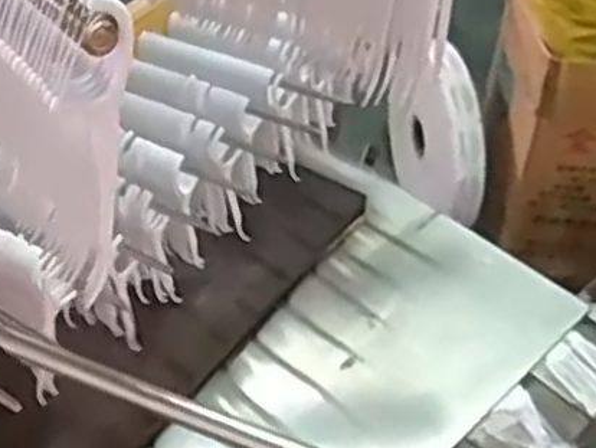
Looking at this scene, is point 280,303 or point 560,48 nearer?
point 280,303

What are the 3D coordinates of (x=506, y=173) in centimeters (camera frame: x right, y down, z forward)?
(38.2, -9.9, 175.4)

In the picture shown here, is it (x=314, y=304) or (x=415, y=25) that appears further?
(x=314, y=304)

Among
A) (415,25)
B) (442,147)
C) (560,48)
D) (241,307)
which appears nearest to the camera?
(415,25)

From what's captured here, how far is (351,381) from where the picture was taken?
50.1 centimetres

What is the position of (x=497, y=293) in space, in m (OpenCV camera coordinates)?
(0.114, 0.039, 0.558)

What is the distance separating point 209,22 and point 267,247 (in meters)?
0.274

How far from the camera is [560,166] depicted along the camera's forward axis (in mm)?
1679

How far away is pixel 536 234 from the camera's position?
1.810m

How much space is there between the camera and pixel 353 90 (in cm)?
25.8

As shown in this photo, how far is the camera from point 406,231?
58.4 centimetres

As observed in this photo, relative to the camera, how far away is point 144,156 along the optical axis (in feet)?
1.354

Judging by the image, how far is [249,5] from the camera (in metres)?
0.274

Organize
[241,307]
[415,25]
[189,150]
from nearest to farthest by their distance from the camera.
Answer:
[415,25] < [189,150] < [241,307]

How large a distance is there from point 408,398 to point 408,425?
1.5cm

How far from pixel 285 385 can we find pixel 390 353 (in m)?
0.064

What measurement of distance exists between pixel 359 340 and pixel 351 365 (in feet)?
0.056

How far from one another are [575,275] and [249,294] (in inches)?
58.75

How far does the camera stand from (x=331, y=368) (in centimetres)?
50.8

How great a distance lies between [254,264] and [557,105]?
1159mm

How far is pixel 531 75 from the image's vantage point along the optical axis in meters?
1.628

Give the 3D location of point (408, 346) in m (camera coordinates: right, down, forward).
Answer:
(0.059, 0.066, 0.523)

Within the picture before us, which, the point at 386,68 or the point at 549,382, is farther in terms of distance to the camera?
the point at 549,382
